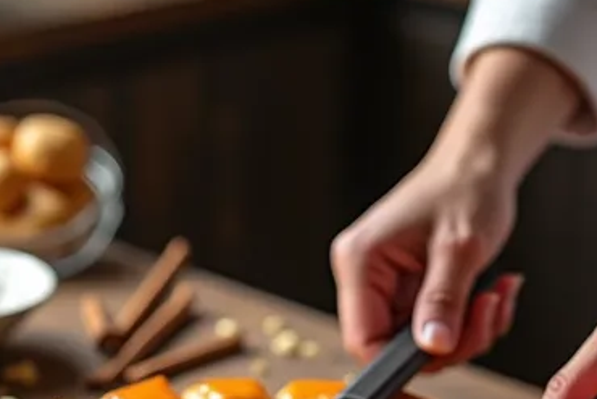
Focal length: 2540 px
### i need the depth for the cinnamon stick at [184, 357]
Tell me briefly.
In this image, the depth of the cinnamon stick at [184, 357] is roughly 1.57 m.

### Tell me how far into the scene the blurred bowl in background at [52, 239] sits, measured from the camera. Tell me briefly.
From the lens, the blurred bowl in background at [52, 239] is about 1.72 m away.

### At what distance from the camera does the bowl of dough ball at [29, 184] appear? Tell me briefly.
The bowl of dough ball at [29, 184] lies at roughly 1.76 m from the camera.

